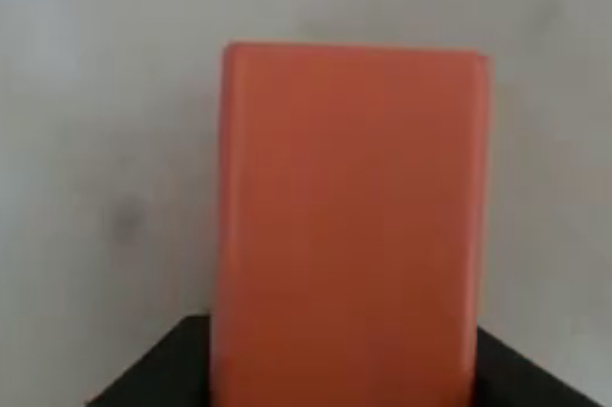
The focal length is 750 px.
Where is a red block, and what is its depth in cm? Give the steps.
Pixel: (350, 308)
Edges: (211, 314), (476, 325)
Size in pixels = sqrt((476 - 211)**2 + (325 - 314)**2) = 265 px
Physical size ~ 2.9 cm
Depth = focal length * physical size / size in pixels = 750 * 2.9 / 265 = 8.2 cm
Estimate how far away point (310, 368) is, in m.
0.082
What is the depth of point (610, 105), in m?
0.118
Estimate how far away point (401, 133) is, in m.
0.081
